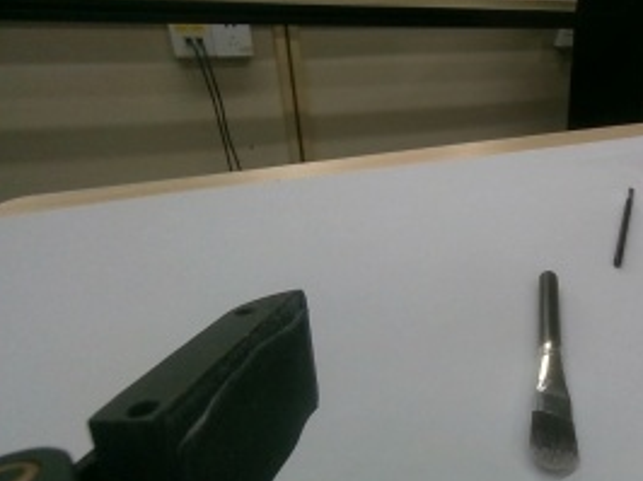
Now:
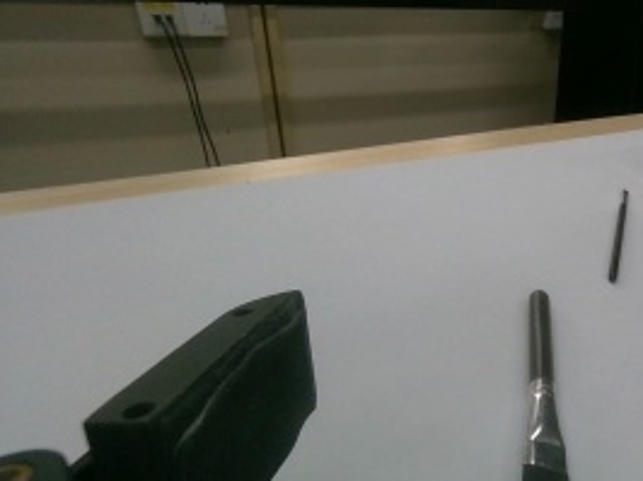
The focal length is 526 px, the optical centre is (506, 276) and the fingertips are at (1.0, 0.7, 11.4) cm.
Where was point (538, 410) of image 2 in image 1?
[546, 369]
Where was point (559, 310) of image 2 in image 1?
[567, 291]
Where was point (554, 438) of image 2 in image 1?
[561, 392]
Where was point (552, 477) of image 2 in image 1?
[558, 423]
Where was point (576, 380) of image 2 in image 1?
[582, 350]
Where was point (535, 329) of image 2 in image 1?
[543, 304]
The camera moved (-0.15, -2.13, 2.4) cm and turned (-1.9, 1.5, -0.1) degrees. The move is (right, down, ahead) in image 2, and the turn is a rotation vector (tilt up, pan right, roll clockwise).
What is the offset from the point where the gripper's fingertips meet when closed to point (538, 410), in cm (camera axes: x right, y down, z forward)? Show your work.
In image 1: (546, 369)
Lens distortion: small
Without the rotation = (546, 369) rotated by (1.9, -1.5, 0.1) degrees = (532, 351)
Shift in y = 351 - 410 = -59 px
Pixels from centre = 351 - 276 = 75 px
Depth = (focal length · move down - pixels from centre · move ahead) / shift = (526 · (-2.13) - 75 · 2.4) / (-59) = (-1120.38 - 180) / (-59) = -1300.38 / (-59) = 22.0 cm
Right of the camera = (x - centre x) · depth / focal length = (538 - 506) · 22.0 / 526 = 1.3 cm
Down from the camera = (y - centre y) · depth / focal length = (410 - 276) · 22.0 / 526 = 5.6 cm
Offset = (right, down, depth) - fingertips = (1.3, 5.6, 22.0) - (1.0, 0.7, 11.4) = (0.3, 4.9, 10.6) cm
Between the fingers? no
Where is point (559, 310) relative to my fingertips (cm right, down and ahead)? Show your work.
In image 1: (567, 291)
Lens distortion: small
Without the rotation = (567, 291) rotated by (1.9, -1.5, 0.1) degrees = (553, 274)
Shift in y = 274 - 310 = -36 px
Pixels from centre = 274 - 276 = -2 px
Depth = (focal length · move down - pixels from centre · move ahead) / shift = (526 · (-2.13) - (-2) · 2.4) / (-36) = (-1120.38 - (-4.8)) / (-36) = -1115.58 / (-36) = 31.0 cm
Right of the camera = (x - centre x) · depth / focal length = (559 - 506) · 31.0 / 526 = 3.1 cm
Down from the camera = (y - centre y) · depth / focal length = (310 - 276) · 31.0 / 526 = 2.0 cm
Offset = (right, down, depth) - fingertips = (3.1, 2.0, 31.0) - (1.0, 0.7, 11.4) = (2.1, 1.3, 19.6) cm
Between the fingers? no
